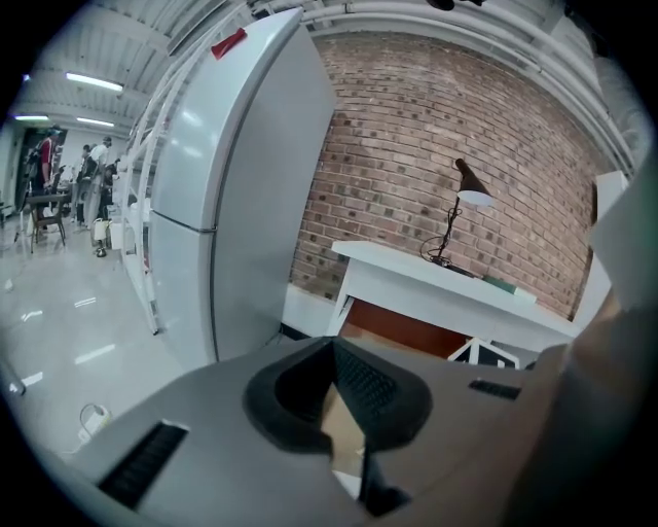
foreground pick, point [446, 239] vs point [301, 274]	point [446, 239]
foreground pick, point [342, 223] vs the tall grey fridge at [226, 206]	the tall grey fridge at [226, 206]
foreground pick, point [279, 143] vs point [236, 304]	point [279, 143]
foreground pick, point [352, 140] vs point [304, 309]	point [352, 140]
true distance point [236, 304] to the tall grey fridge at [226, 206]	348 millimeters
